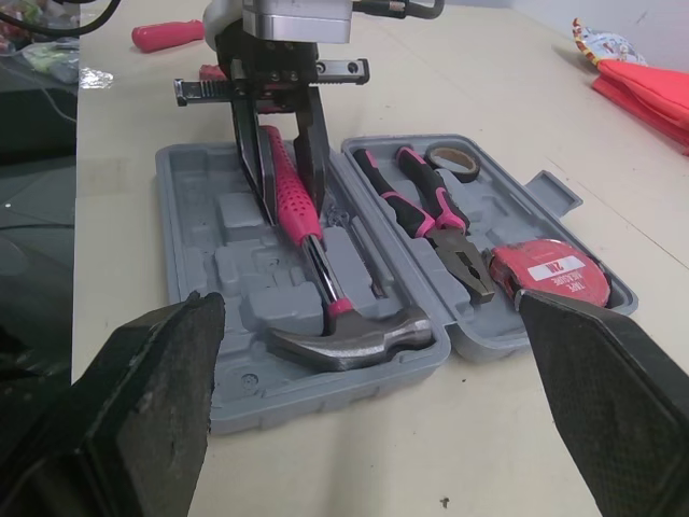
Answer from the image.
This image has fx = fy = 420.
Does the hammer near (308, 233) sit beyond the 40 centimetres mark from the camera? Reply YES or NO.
NO
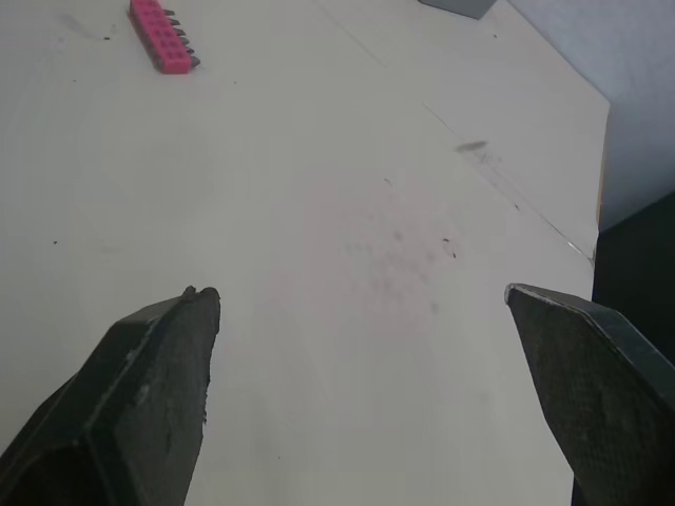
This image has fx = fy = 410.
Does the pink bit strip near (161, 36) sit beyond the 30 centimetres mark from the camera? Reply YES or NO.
NO
